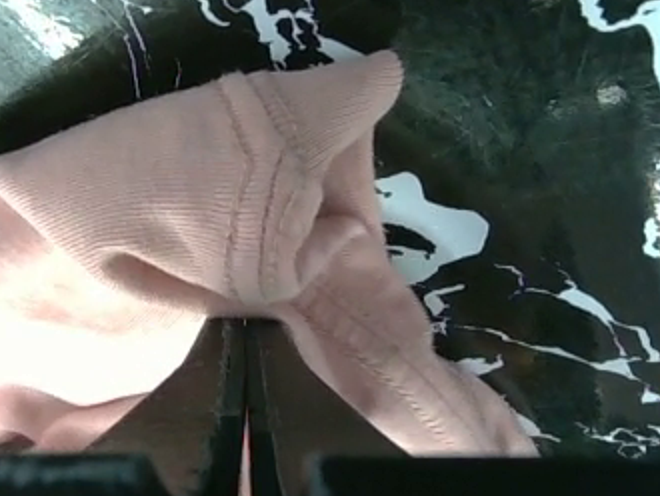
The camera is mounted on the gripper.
Q: Measure the straight-line distance from the surface at (165, 121) to the surface at (89, 197). Roughly is fine.
A: 2 cm
Q: Measure the straight-line distance from the surface at (349, 309) to the surface at (627, 413). Roughly is fine.
A: 11 cm
Q: Measure the straight-line distance from the surface at (477, 385) to the surface at (573, 23). Roughly is fine.
A: 11 cm
